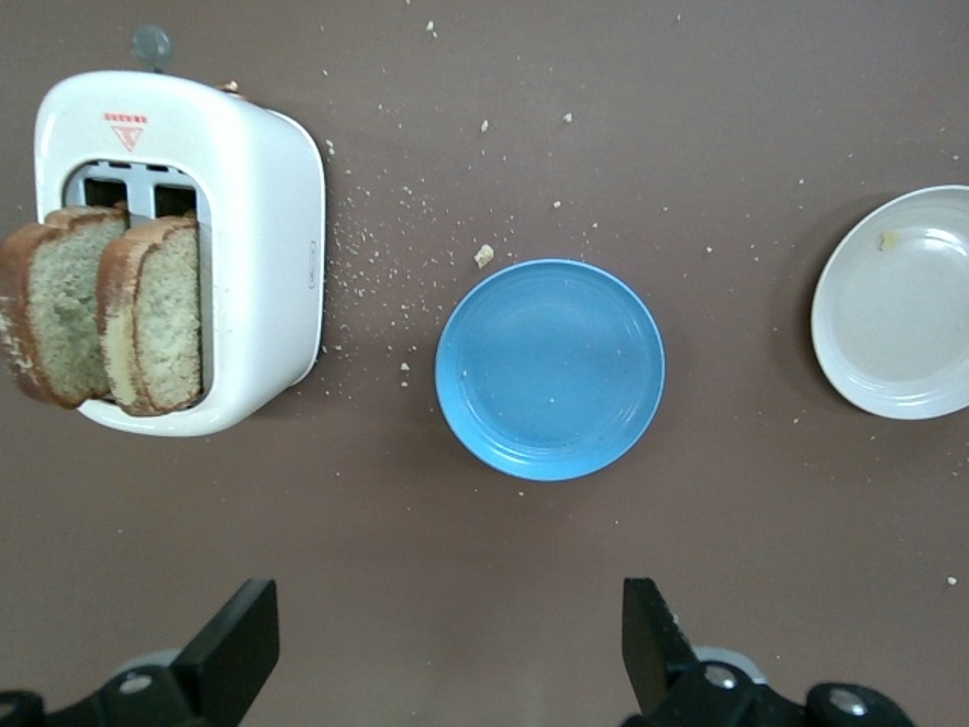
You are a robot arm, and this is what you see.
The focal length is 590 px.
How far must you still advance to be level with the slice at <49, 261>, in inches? The slice at <49, 261> is 5.7 inches ahead.
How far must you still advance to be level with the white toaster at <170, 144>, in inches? The white toaster at <170, 144> is 7.3 inches ahead.
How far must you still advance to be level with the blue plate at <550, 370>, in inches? The blue plate at <550, 370> is 14.4 inches ahead.
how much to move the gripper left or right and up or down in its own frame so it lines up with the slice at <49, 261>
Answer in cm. It's 21.7 centimeters left and 10.6 centimeters up in the gripper's frame.
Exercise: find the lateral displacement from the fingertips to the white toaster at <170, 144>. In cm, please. Maybe 17.3 centimeters left.
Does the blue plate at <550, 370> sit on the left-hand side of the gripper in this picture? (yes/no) No
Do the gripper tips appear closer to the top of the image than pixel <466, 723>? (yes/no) Yes.
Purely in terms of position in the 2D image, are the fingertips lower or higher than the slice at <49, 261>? The fingertips are lower in the 2D image.
